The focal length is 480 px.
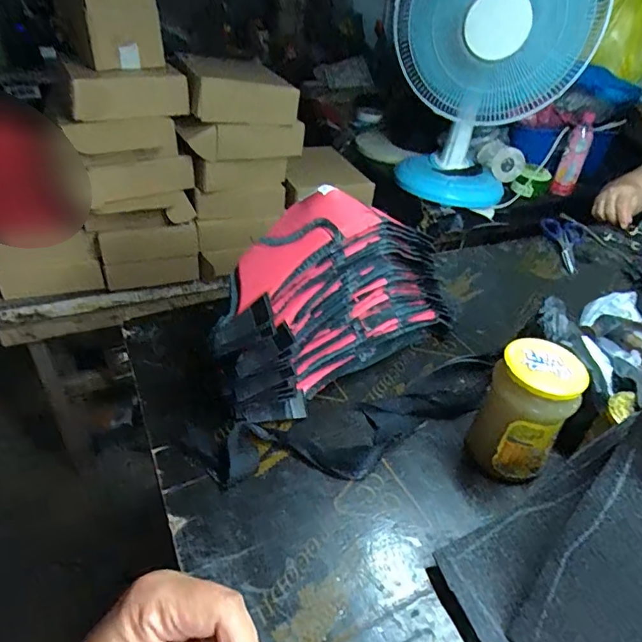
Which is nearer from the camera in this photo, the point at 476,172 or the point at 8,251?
the point at 8,251

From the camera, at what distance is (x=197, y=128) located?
38.25 inches

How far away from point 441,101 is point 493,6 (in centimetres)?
23.8

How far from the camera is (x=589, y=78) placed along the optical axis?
49.76 inches

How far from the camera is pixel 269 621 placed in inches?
14.57

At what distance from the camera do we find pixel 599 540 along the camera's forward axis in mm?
343

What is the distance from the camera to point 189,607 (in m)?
0.23

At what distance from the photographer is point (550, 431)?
444mm

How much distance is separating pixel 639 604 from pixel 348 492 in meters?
0.24

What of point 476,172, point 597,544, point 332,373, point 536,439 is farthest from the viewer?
point 476,172

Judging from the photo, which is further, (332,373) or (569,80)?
(569,80)

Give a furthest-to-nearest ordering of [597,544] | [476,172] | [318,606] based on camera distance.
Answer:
[476,172] → [318,606] → [597,544]

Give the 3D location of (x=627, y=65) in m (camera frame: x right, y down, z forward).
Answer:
(0.849, -0.708, 1.333)

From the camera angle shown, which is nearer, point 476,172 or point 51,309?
point 51,309

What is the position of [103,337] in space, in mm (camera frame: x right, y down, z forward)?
(-528, 39, 1168)

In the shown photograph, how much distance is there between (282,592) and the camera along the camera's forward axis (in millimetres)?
388

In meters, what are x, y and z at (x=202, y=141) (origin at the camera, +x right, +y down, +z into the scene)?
(-0.242, -0.365, 0.981)

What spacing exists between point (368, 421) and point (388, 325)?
0.11 m

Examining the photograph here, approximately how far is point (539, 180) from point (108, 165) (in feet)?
3.44

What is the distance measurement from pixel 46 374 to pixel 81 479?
0.31 m

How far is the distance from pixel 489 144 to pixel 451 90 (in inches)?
9.52

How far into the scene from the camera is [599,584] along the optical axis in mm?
337

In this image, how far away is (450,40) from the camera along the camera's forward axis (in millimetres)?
1028
